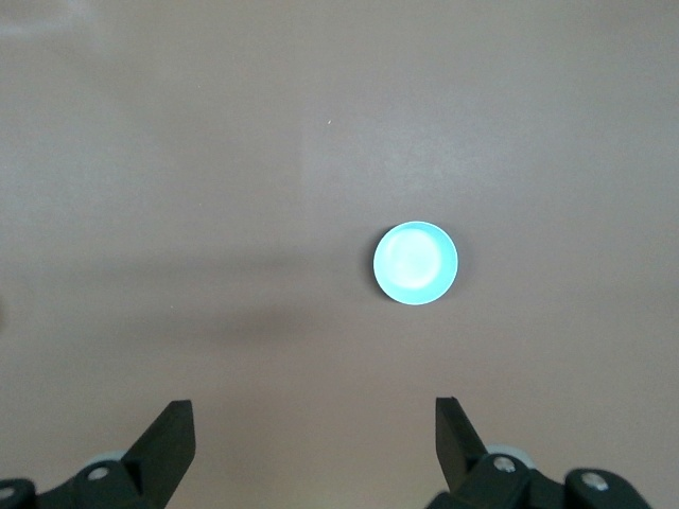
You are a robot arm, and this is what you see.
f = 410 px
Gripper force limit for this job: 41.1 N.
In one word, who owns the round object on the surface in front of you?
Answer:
Unknown
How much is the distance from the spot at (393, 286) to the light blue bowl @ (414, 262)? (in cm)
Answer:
5.0
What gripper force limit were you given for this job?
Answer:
The gripper force limit is 41.1 N.
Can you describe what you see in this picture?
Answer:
A small, round, light blue object that looks like a bowl or cup sits on a plain greyish-beige surface, with two black gripper fingers at the bottom edge.
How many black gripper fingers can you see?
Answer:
Two fingers
